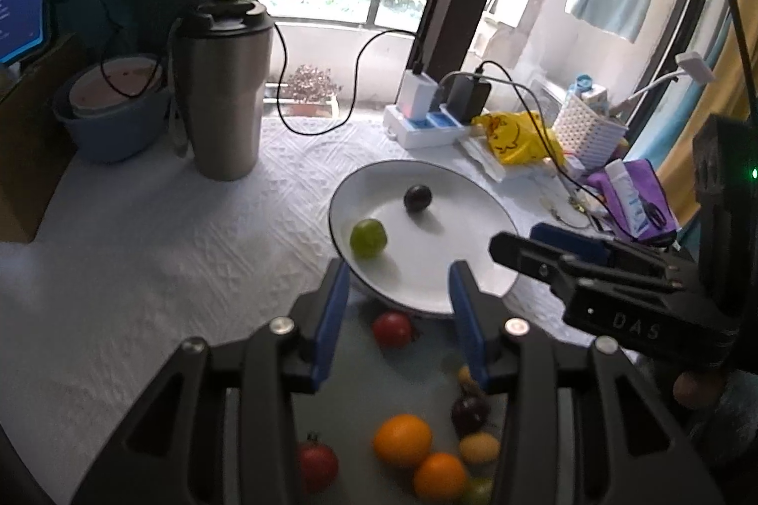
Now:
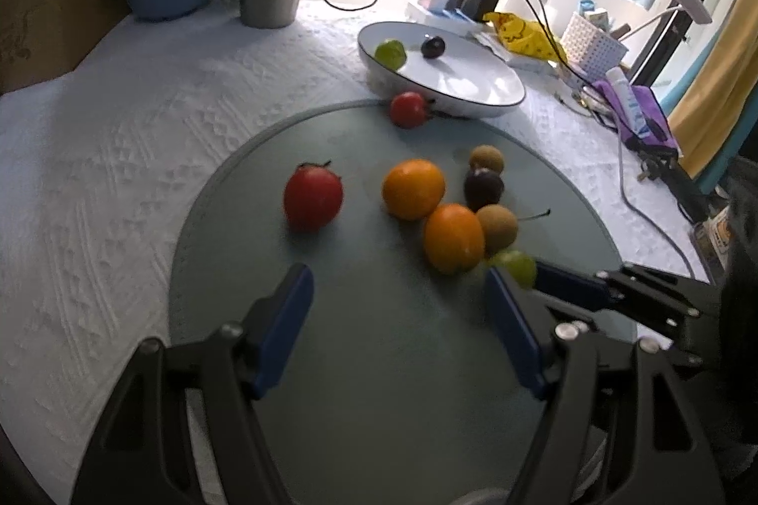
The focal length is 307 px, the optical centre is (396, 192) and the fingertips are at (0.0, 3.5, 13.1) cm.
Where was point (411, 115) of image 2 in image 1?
[396, 338]
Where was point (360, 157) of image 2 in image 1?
[346, 413]
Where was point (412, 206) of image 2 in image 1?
[402, 465]
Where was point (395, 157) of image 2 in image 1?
[382, 395]
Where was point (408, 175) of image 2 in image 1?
[395, 438]
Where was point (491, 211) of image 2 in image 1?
[476, 447]
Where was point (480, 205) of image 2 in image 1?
[466, 432]
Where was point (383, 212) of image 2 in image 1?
[376, 453]
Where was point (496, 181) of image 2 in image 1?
[483, 407]
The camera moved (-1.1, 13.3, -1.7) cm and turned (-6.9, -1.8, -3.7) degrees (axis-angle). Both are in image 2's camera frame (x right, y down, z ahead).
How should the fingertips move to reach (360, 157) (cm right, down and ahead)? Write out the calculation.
Same point in image 1: (346, 413)
Lens distortion: too large to triangulate
Depth ~ 19.9 cm
Right of the camera = (x - centre x) * depth / focal length = (360 - 396) * 19.9 / 307 = -2.3 cm
Down from the camera = (y - centre y) * depth / focal length = (157 - 192) * 19.9 / 307 = -2.3 cm
Offset = (right, down, depth) - fingertips = (-2.3, -2.3, 19.9) - (0.0, 3.5, 13.1) = (-2.3, -5.8, 6.8) cm
Between the fingers? no
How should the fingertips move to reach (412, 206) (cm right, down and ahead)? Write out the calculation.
Same point in image 1: (402, 465)
Lens distortion: too large to triangulate
Depth ~ 15.8 cm
Right of the camera = (x - centre x) * depth / focal length = (412 - 396) * 15.8 / 307 = 0.8 cm
Down from the camera = (y - centre y) * depth / focal length = (206 - 192) * 15.8 / 307 = 0.7 cm
Offset = (right, down, depth) - fingertips = (0.8, 0.7, 15.8) - (0.0, 3.5, 13.1) = (0.8, -2.8, 2.7) cm
Between the fingers? no
